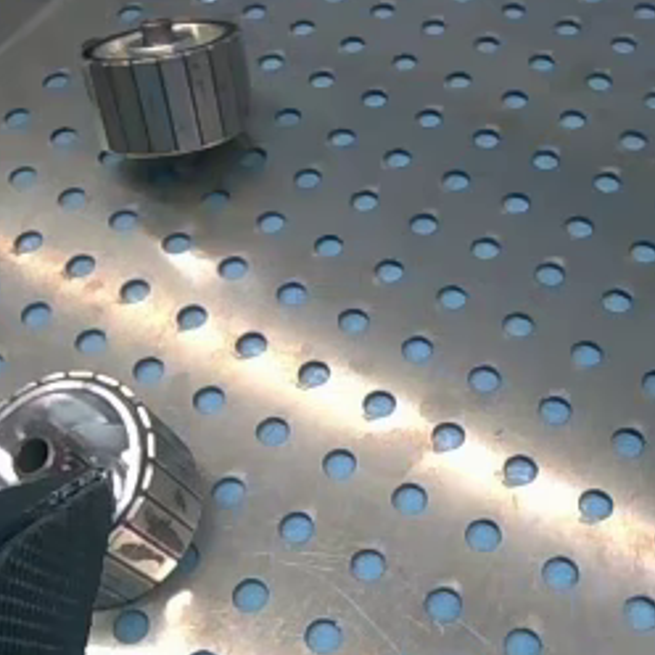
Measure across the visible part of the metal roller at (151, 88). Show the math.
True span ≈ 3.5 cm
Opposite edges: (93, 97), (248, 75)
Span in pixels = √((248 − 93)² + (97 − 75)²) = 157 px
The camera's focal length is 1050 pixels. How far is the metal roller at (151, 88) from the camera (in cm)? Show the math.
Depth = focal length × true span ÷ span in pixels = 1050 × 3.5 ÷ 157 = 23.4 cm
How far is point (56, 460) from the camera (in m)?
0.175
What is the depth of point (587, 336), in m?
0.225
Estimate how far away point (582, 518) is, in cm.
20.1
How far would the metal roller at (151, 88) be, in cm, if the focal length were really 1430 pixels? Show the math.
Depth = focal length × true span ÷ span in pixels = 1430 × 3.5 ÷ 157 = 31.9 cm
